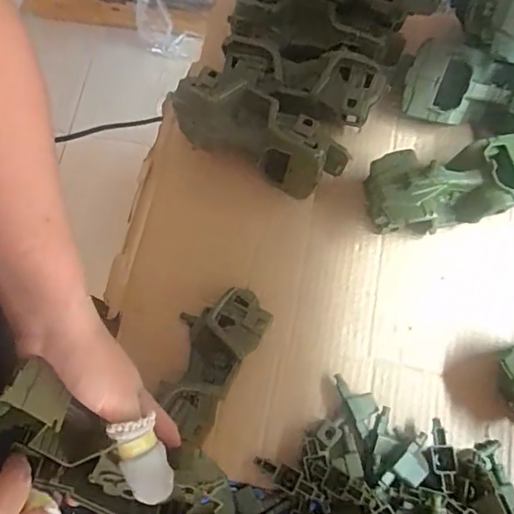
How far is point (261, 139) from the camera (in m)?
0.502
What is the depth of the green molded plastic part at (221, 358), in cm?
47.7
